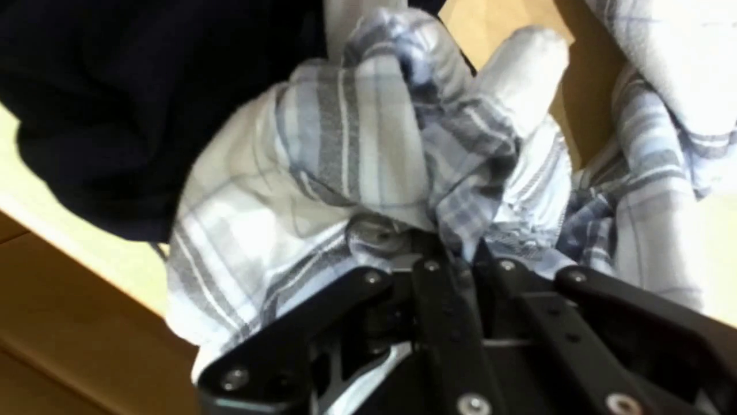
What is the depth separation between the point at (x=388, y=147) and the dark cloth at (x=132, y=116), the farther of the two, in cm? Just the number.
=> 4.3
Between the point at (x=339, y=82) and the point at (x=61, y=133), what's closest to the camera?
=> point at (x=339, y=82)
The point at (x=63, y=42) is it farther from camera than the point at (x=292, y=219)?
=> yes
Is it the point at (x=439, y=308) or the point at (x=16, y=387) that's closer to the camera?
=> point at (x=439, y=308)
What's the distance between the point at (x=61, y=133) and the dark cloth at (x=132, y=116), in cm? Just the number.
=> 2.9
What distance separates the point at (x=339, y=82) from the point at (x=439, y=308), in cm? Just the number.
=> 8.4
